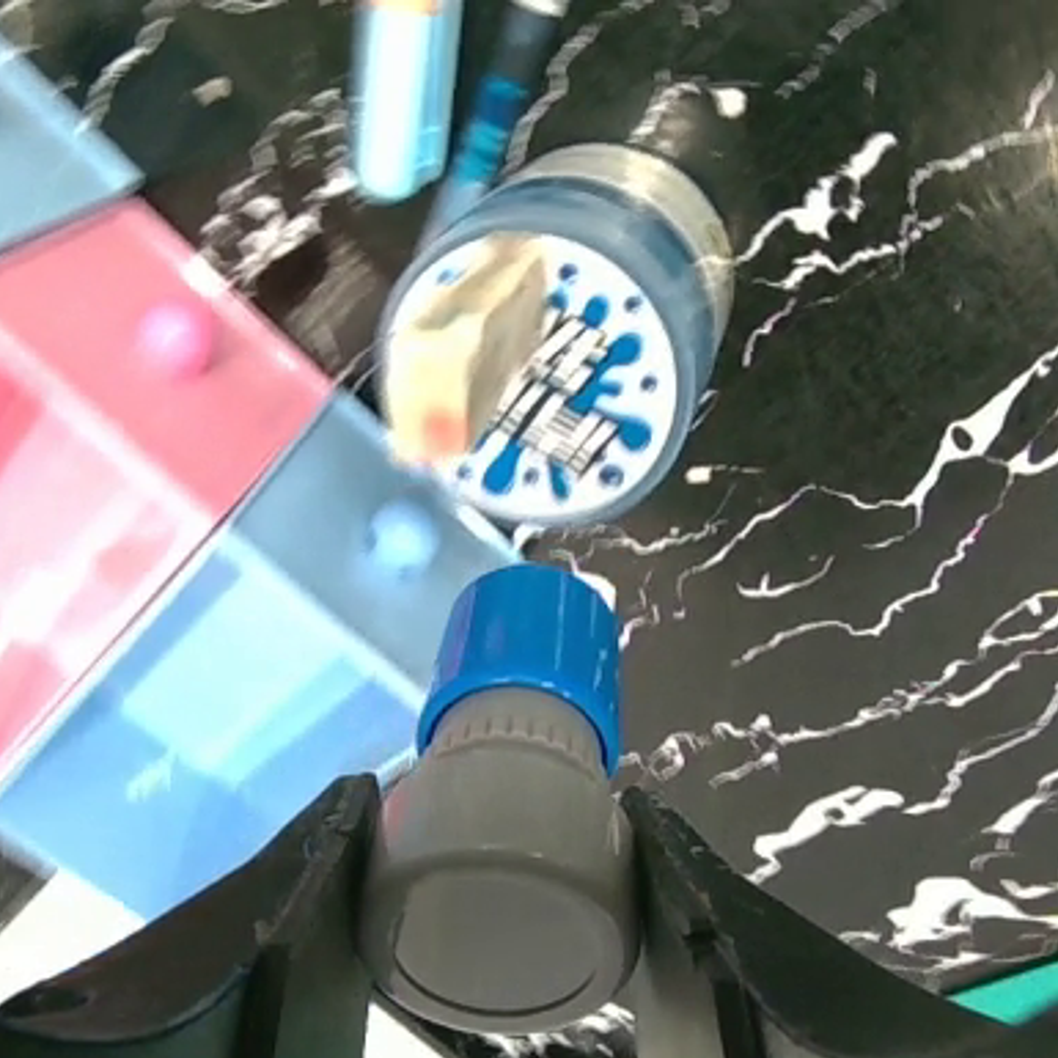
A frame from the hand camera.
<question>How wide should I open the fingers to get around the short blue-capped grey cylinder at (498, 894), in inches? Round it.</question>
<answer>1 in</answer>
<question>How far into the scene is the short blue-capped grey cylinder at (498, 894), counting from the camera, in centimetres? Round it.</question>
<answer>11 cm</answer>
